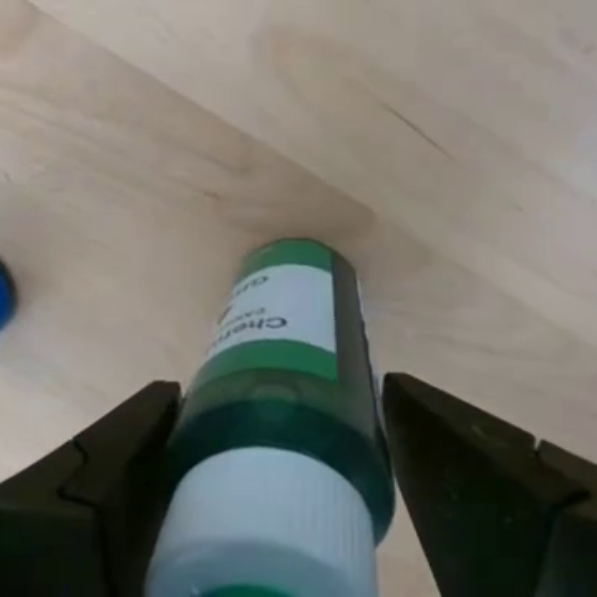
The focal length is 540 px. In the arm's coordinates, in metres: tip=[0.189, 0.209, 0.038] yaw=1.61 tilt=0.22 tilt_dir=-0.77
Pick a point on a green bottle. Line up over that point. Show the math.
Green bottle: pixel (284, 359)
Going straight down, the gripper lands at: (297, 288)
Gap right in the picture ≈ 0.000 m
Gap up in the picture ≈ 0.019 m (measured in the arm's xy plane; from this camera angle, the point appears below the landing spot)
Picture right, in the arm's axes = (cos(yaw), sin(yaw)) = (cos(1.61), sin(1.61)) = (-0.039, 0.999)
Picture up, in the arm's axes = (-sin(yaw), cos(yaw)) = (-0.999, -0.039)
Move = gap right × picture right + gap up × picture up = 0.000 × (-0.039, 0.999) + 0.019 × (-0.999, -0.039) = (-0.019, -0.001) m
Goal = tip + move = (0.189, 0.209) + (-0.019, -0.001) = (0.170, 0.208) m
Length of the move = √((-0.019)² + (-0.001)²) = 0.019 m
Lined up before moving (within 0.02 m)? 0.019 < 0.02, so yes
